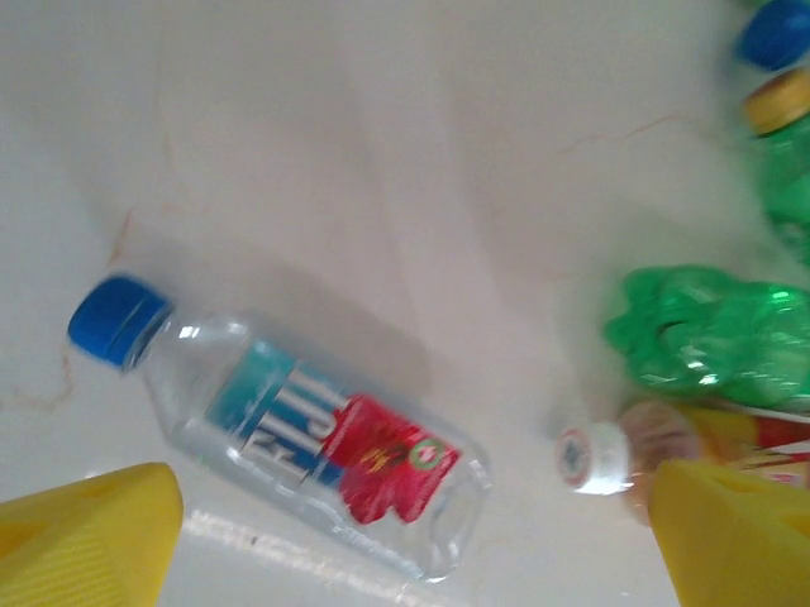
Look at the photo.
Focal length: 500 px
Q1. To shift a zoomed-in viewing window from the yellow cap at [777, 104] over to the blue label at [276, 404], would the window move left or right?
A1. Left

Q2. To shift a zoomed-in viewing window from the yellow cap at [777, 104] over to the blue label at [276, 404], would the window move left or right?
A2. Left

